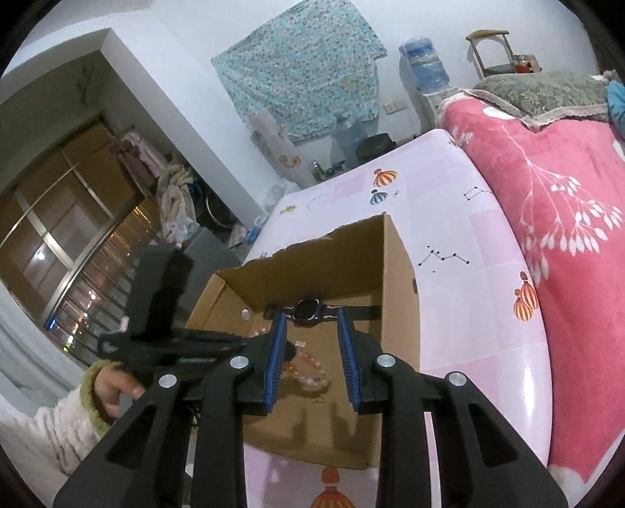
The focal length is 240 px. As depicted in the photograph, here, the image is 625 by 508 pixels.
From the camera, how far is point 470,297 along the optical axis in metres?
0.216

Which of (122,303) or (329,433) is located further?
(122,303)

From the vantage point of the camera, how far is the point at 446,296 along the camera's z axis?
0.794ft

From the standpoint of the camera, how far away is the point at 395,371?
0.074 metres

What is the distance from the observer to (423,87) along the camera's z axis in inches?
48.56

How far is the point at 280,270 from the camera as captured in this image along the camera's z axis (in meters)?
0.333

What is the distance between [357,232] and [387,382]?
19.7cm

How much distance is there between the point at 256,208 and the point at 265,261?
1.619 meters

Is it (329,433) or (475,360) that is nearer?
(475,360)

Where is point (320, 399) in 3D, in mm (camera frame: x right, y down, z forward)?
(12, 165, 245)

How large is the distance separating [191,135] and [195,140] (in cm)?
5.2

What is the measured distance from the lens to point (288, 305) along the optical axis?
0.390 metres

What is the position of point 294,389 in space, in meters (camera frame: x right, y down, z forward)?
(-0.019, 0.167, 0.273)

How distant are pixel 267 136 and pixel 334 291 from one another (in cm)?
178.9

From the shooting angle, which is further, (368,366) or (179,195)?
(179,195)

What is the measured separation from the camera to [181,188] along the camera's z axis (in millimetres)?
1825

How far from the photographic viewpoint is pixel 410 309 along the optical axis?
0.218 metres

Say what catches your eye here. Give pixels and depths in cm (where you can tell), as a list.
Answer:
- box (399, 281): 20.3 cm
- white fuzzy sleeve (57, 435)
- pink flowered blanket (566, 195)
- watch (309, 311): 34.1 cm
